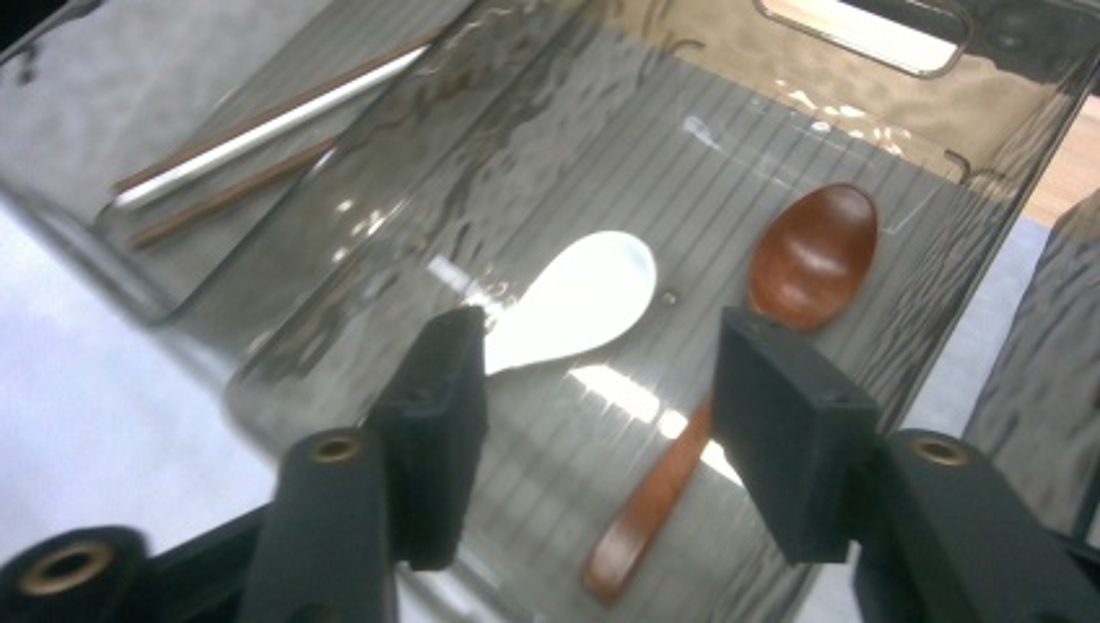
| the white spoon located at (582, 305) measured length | 6.8 cm |
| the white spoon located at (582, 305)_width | 3.8 cm |
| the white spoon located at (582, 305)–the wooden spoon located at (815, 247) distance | 9.1 cm |
